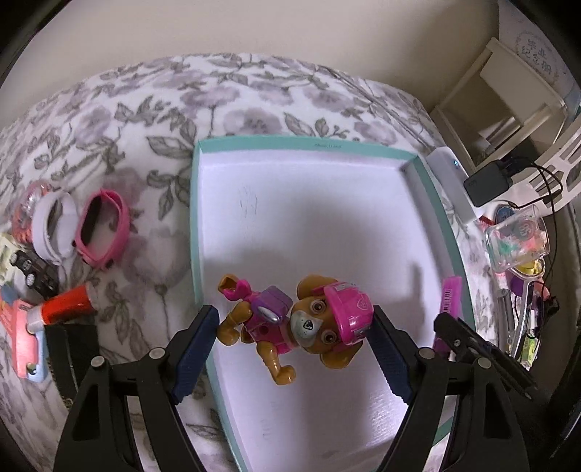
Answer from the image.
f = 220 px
[INFO] the teal tray located at (195, 230) distance from viewpoint: 12.9 cm.
[INFO] the spot at pixel (168, 83) distance from viewpoint: 20.2 cm.
[INFO] the toy pup located at (301, 320) distance from viewpoint: 9.9 cm.
